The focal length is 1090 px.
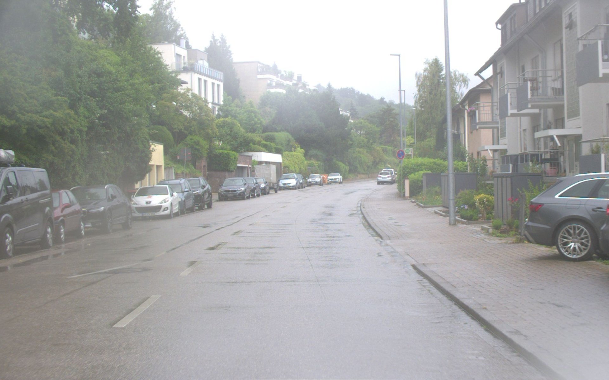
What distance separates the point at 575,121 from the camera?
34.9 m

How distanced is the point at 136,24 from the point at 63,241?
152ft

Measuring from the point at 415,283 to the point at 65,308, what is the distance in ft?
19.5

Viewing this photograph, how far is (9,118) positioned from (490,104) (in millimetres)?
36602

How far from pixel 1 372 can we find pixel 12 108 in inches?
1038

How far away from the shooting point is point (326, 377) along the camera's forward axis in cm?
881

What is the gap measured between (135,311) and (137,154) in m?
42.5

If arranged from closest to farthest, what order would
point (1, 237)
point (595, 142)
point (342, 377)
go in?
point (342, 377) < point (1, 237) < point (595, 142)

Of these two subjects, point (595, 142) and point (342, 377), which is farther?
point (595, 142)

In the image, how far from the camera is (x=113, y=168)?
50210mm

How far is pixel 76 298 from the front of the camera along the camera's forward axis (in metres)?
14.7

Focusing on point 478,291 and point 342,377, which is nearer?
point 342,377

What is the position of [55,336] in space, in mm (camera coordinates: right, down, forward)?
(-2552, 1544, 11221)

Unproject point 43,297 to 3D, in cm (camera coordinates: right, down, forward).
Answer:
(-373, 159, 1567)

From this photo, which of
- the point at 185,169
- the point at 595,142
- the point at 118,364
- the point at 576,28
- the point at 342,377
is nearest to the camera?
the point at 342,377

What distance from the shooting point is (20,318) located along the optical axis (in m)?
12.6

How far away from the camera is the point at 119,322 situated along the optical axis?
12463 millimetres

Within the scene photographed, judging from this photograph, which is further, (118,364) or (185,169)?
(185,169)

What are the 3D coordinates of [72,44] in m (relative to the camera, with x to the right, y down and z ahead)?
(-10.08, -6.17, 47.71)

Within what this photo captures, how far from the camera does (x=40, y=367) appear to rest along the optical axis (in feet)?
30.2

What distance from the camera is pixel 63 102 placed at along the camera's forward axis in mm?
35121

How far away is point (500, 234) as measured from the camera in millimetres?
26971

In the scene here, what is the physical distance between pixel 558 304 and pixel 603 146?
20.1 metres
